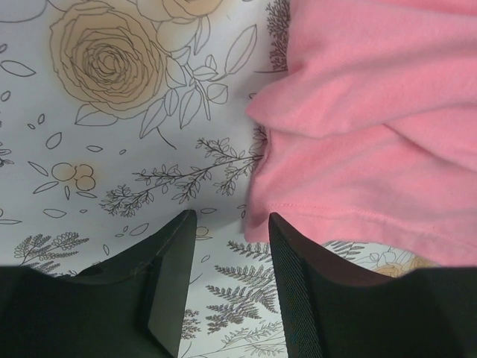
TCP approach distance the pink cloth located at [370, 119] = 15 millimeters
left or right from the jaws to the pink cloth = right
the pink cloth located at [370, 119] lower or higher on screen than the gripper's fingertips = higher
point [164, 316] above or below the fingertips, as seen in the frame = below
